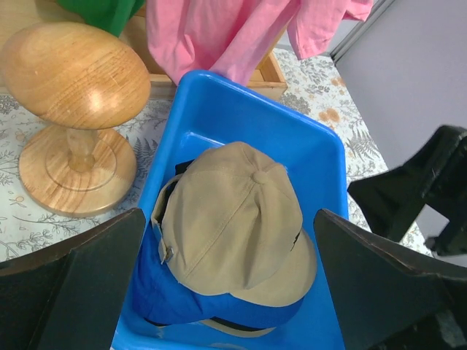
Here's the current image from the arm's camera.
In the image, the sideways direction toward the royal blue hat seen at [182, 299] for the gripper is left.
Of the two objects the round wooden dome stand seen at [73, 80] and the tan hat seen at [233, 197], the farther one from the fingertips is the round wooden dome stand.
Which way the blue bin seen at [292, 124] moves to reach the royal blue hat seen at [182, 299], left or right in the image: left.
